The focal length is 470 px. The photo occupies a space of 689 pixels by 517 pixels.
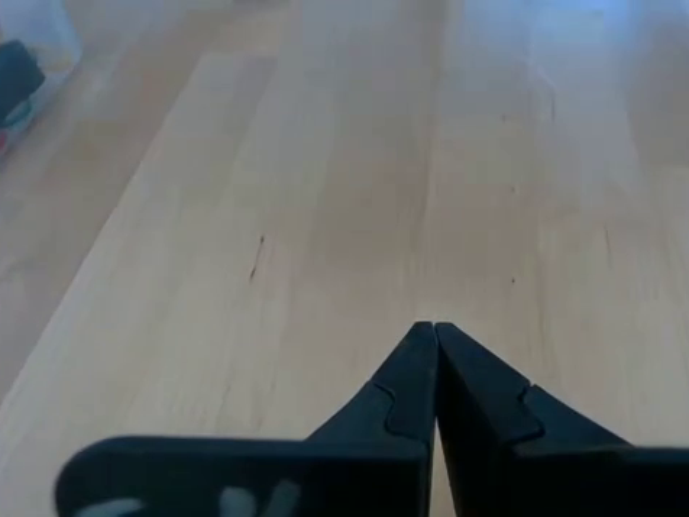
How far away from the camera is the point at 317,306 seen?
0.175 m

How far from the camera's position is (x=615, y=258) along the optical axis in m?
0.174

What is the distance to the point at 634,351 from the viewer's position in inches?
6.00

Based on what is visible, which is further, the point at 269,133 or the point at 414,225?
the point at 269,133

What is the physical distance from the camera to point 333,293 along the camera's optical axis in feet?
0.583

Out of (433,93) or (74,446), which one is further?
(433,93)

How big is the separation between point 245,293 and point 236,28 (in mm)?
193

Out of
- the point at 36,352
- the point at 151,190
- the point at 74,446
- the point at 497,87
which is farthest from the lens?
the point at 497,87

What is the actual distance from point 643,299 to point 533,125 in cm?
10.0

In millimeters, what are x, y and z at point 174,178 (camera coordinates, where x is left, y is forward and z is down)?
(78, 221, -37)

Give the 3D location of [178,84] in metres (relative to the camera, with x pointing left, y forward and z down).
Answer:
(0.090, 0.264, -0.095)

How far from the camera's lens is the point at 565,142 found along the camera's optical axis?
213mm

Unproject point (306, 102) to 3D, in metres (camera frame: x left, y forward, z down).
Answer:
(0.020, 0.246, -0.081)

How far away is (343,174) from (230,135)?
2.53 inches

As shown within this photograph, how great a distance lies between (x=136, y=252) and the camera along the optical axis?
0.650 ft

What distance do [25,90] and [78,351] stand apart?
161mm

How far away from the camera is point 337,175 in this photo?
213mm

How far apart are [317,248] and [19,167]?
0.158 meters

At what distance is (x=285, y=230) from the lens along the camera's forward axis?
7.77 inches

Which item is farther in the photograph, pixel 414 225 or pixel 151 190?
pixel 151 190

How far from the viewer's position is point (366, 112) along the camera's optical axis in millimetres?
237

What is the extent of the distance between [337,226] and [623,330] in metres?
0.114

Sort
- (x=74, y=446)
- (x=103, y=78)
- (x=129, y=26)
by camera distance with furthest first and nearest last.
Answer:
(x=129, y=26) → (x=103, y=78) → (x=74, y=446)
